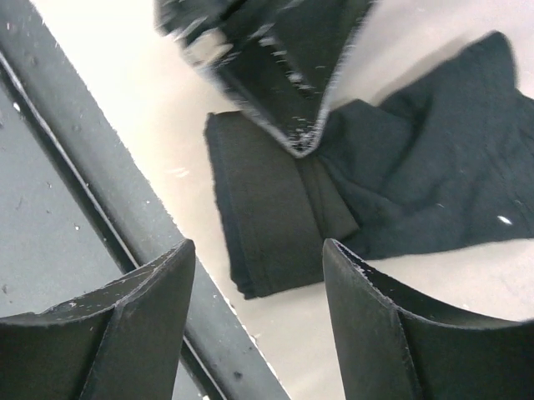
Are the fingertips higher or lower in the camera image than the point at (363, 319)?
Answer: higher
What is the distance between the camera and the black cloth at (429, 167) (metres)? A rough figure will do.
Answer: 0.18
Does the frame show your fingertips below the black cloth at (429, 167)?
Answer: yes
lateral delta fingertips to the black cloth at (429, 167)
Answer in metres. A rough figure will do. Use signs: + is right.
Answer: 0.09
